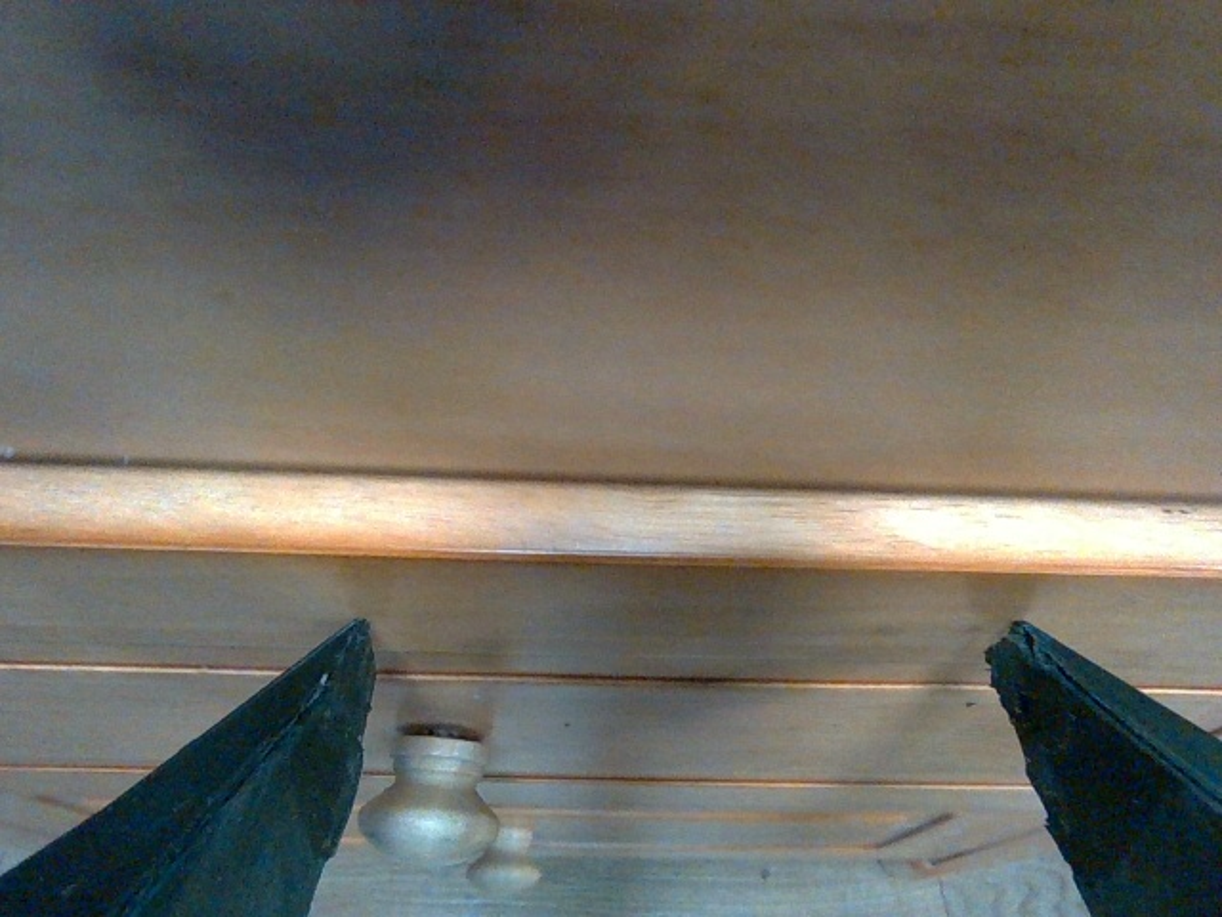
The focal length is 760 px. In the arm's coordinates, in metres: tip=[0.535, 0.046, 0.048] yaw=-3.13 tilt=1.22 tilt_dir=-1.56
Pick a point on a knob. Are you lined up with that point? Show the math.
Knob: pixel (428, 803)
Where the gripper would land if it went straight down: (672, 638)
Offset right in the image ≈ -0.036 m
Offset up in the image ≈ -0.012 m
Image right, in the arm's axes = (cos(yaw), sin(yaw)) = (cos(-3.13), sin(-3.13)) = (-1.000, -0.012)
Image up, in the arm's axes = (-sin(yaw), cos(yaw)) = (0.012, -1.000)
Move = offset right × image right + offset up × image up = -0.036 × (-1.000, -0.012) + (-0.012) × (0.012, -1.000) = (0.036, 0.012) m
Goal = tip + move = (0.535, 0.046) + (0.036, 0.012) = (0.571, 0.058) m
Distance to move = √(0.036² + 0.012²) = 0.038 m
Lined up (within 0.02 m)? 0.038 ≥ 0.02, so no
